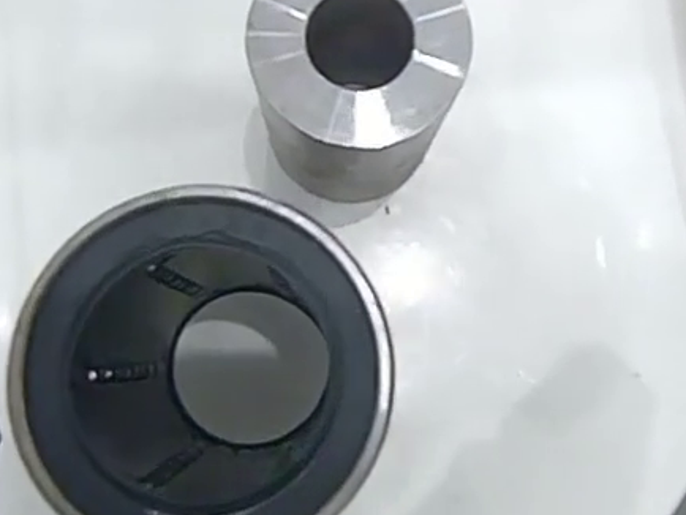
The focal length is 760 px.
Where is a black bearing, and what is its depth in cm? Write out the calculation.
Position in the image: (117, 454)
Opposite edges: (10, 379), (391, 379)
Span in pixels = 391 - 10 = 381 px
Physical span ~ 5.0 cm
Depth = focal length * physical span / span in pixels = 760 * 5.0 / 381 = 10.0 cm
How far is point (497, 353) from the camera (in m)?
0.171
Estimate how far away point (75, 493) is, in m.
0.096
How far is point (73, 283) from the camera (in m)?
0.101
